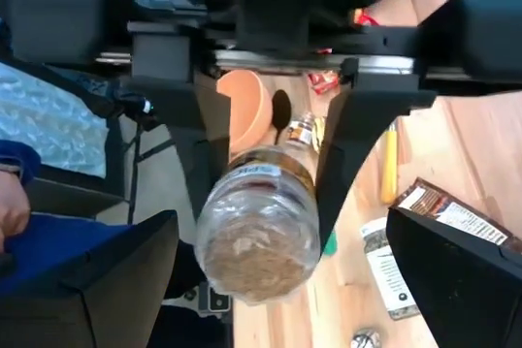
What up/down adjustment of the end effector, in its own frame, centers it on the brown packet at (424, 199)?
9.9 cm down
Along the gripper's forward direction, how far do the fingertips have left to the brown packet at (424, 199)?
22.8 cm
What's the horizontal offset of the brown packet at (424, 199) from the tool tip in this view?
17.5 cm to the right
